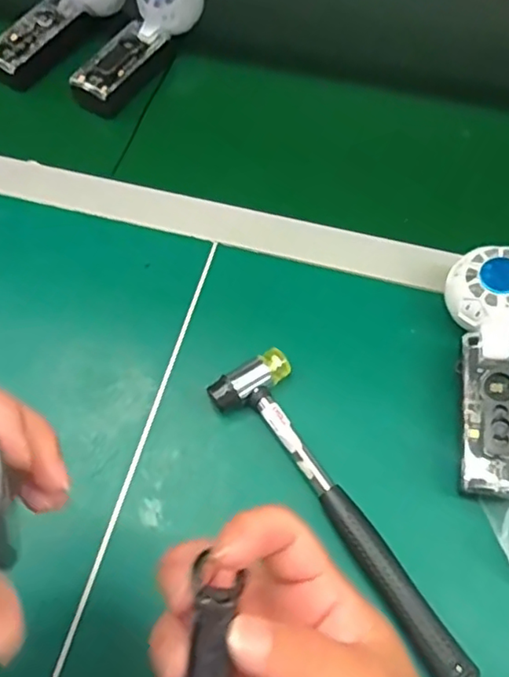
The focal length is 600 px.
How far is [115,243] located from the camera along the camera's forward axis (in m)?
0.497

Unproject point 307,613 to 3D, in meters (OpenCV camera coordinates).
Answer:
(0.023, 0.121, 0.261)

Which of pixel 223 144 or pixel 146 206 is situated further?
pixel 223 144

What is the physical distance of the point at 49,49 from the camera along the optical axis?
1.925 feet

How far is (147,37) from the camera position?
1.891 ft

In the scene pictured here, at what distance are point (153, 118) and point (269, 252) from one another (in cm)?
21.7

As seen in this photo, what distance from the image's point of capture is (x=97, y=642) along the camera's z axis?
363 millimetres

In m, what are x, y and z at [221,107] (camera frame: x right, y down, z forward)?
(-0.037, -0.256, 0.658)

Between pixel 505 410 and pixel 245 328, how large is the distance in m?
0.189

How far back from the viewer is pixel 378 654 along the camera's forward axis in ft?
0.823

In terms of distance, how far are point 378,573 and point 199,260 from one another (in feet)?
0.881

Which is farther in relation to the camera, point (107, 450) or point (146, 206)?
point (146, 206)

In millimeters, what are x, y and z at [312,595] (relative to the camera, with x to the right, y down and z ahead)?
(25, 113, 263)

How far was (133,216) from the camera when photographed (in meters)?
0.505

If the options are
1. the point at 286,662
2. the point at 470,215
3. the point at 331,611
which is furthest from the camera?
the point at 470,215

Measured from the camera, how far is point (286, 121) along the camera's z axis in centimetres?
68.3

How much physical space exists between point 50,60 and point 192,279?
12.05 inches

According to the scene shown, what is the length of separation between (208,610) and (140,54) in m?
0.518

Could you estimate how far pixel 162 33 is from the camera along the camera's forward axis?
58.0 centimetres

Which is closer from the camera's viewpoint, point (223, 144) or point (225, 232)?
point (225, 232)

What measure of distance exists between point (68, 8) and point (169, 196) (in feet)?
0.827

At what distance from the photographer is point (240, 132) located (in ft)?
2.142

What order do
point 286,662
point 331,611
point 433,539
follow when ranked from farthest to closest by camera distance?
point 433,539 → point 331,611 → point 286,662
